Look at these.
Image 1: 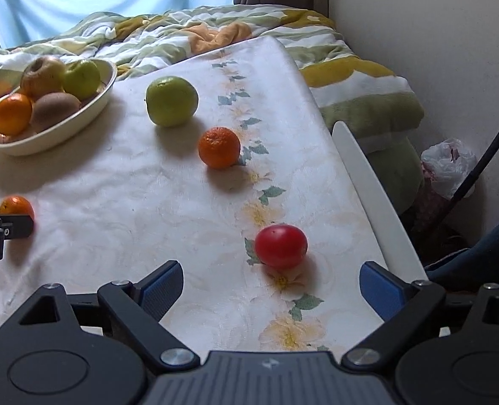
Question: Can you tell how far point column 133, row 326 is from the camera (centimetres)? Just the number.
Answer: 6.9

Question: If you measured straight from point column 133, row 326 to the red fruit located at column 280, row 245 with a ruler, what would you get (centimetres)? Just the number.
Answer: 13.6

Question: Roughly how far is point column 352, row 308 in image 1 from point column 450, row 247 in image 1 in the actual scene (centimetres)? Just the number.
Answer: 66.4

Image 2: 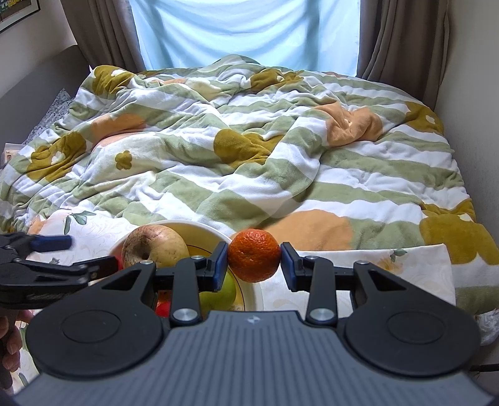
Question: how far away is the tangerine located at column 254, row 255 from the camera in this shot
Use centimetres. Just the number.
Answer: 12.3

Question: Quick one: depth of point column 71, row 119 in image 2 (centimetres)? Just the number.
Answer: 79.5

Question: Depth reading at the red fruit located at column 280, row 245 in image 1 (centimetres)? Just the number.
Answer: 19.7

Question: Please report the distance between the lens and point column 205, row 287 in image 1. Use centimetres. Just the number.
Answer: 20.4

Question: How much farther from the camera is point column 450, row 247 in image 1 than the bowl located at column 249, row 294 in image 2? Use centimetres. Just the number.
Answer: 47.6

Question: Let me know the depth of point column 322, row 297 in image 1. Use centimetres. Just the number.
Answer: 19.0

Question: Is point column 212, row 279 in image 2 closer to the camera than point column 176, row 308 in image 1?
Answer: yes

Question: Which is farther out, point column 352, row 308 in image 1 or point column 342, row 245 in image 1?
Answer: point column 342, row 245 in image 1

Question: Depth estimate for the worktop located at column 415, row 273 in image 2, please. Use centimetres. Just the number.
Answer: 21.2

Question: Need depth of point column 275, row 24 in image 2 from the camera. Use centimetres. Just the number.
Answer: 101.3

